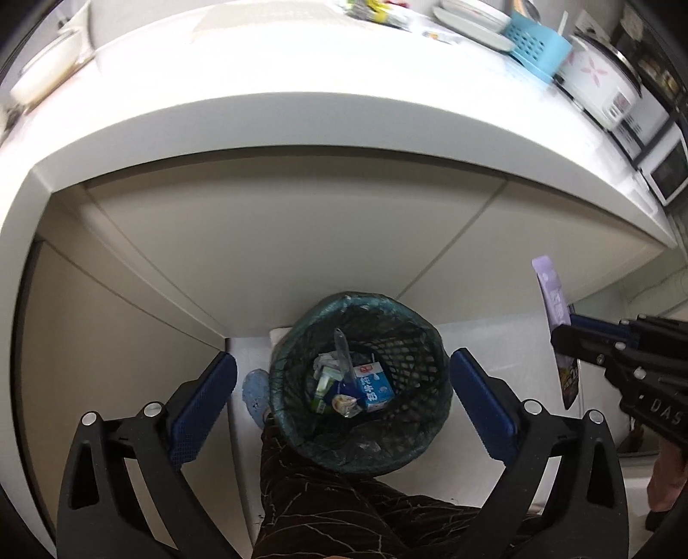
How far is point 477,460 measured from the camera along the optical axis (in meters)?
0.77

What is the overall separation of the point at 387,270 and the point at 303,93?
28.7 centimetres

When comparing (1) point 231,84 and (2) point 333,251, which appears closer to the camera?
(1) point 231,84

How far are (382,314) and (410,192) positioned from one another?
242 mm

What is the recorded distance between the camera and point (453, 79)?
0.14 m

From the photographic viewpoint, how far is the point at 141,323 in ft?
0.97

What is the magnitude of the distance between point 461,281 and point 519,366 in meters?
0.83

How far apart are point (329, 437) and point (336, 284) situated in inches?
9.31

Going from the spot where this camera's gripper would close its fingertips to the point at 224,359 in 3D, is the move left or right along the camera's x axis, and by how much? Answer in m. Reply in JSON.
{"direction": "left", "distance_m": 0.048}

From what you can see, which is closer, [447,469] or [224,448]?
[224,448]

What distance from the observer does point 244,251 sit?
0.919 feet

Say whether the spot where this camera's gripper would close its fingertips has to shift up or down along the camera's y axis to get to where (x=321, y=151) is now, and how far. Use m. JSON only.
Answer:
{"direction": "up", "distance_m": 0.124}

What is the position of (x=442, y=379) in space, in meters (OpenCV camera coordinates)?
(0.160, 0.155, 0.380)

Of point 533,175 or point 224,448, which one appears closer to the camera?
point 533,175

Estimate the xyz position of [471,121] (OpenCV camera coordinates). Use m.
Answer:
(0.078, -0.096, 0.123)

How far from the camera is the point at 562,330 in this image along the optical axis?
0.11 meters

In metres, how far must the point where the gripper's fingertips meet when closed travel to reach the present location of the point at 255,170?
0.14

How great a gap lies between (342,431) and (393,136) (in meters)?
0.41

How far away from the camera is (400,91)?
0.12 meters

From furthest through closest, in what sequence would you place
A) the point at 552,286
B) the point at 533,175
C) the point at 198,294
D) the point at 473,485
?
the point at 473,485 → the point at 198,294 → the point at 533,175 → the point at 552,286

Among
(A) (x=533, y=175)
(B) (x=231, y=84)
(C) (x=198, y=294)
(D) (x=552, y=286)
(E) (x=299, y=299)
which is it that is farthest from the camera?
(E) (x=299, y=299)

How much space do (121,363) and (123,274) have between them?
0.11 m

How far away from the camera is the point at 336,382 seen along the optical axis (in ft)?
1.81

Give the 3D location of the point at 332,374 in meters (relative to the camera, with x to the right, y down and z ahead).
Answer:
(-0.019, 0.200, 0.554)

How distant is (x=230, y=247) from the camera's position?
0.27m

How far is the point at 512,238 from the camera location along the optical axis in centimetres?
30.1

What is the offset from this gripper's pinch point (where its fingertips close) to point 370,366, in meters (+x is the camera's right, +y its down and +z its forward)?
(0.067, 0.157, 0.449)
